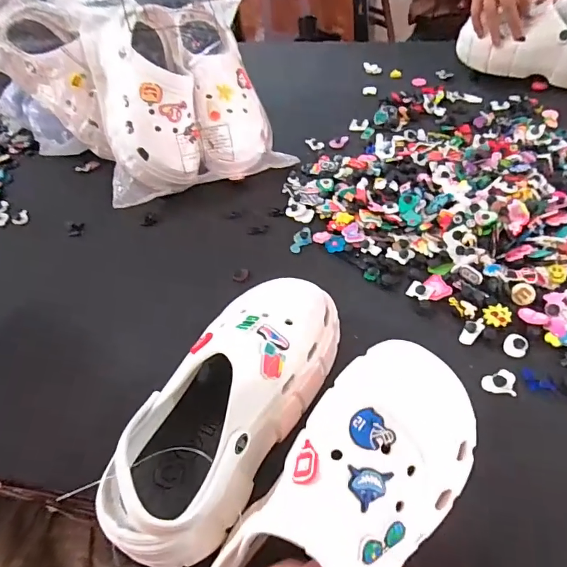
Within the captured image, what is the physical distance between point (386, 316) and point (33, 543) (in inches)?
28.24

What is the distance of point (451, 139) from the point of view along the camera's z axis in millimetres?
640

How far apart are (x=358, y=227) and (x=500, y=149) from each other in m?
0.242

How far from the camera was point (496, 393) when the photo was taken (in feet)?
1.246

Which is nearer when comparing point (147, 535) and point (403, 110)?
point (147, 535)

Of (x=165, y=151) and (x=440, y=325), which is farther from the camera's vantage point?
(x=165, y=151)

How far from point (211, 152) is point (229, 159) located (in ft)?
0.081

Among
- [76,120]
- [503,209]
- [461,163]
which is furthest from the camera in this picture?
[76,120]

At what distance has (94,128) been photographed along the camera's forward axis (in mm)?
663

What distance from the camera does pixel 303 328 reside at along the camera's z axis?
14.52 inches

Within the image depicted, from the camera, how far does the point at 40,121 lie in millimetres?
708

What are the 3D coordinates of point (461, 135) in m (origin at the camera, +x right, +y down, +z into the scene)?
(0.276, -0.228, 0.646)

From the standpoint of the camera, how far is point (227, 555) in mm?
265

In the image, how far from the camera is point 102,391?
2.669 feet

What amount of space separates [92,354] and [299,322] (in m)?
0.571

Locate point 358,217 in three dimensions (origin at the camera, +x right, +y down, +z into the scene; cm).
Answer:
(9.9, -8.5, 54.5)

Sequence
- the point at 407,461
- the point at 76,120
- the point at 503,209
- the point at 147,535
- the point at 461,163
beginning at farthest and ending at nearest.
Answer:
the point at 76,120 > the point at 461,163 > the point at 503,209 > the point at 147,535 > the point at 407,461

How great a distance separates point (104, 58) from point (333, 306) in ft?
1.561

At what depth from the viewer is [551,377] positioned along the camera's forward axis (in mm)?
378

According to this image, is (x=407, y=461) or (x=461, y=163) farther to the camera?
(x=461, y=163)

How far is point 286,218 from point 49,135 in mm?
416

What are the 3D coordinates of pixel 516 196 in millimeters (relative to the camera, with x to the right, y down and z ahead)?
(293, -109, 518)

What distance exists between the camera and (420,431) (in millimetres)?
261
